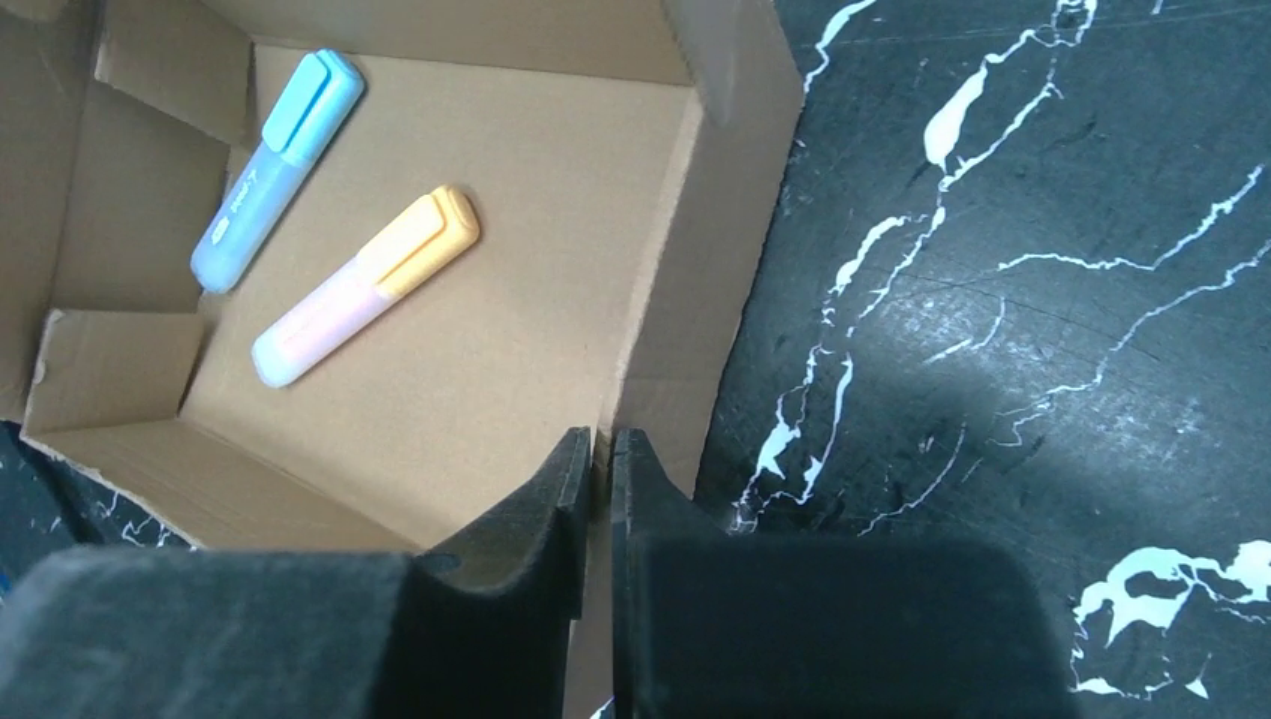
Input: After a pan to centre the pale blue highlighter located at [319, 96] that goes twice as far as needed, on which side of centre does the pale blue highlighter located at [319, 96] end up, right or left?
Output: right
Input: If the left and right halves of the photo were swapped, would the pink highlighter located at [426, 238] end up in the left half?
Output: no
